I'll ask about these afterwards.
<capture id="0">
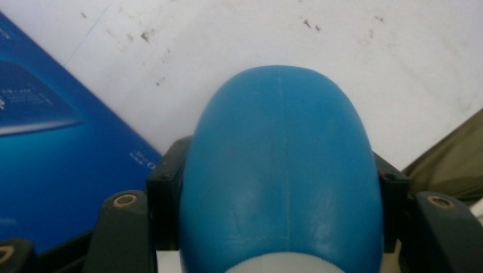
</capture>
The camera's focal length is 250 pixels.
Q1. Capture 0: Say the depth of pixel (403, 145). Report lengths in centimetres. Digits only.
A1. 22.2

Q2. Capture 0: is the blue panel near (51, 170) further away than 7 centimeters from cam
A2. Yep

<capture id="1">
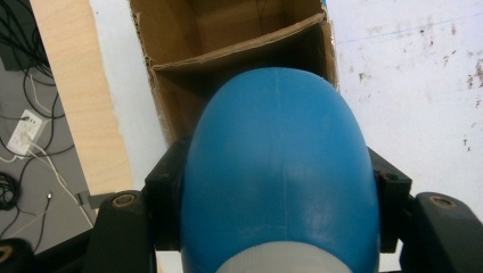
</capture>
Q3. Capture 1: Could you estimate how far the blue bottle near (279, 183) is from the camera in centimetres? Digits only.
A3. 6.5

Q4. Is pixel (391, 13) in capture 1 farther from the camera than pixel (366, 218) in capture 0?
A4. Yep

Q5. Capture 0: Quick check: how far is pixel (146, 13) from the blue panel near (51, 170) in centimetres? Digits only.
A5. 14.5

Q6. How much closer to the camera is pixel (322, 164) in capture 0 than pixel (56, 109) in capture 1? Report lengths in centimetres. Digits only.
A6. 96.7

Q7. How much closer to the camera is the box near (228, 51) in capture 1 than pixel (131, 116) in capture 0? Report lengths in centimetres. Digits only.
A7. 9.8

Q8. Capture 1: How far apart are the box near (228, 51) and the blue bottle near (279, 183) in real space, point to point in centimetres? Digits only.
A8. 9.1

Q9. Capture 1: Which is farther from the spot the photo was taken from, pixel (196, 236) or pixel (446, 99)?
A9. pixel (446, 99)

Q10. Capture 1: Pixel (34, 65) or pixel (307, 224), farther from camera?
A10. pixel (34, 65)

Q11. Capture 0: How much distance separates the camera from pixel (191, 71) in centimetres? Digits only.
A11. 21.8

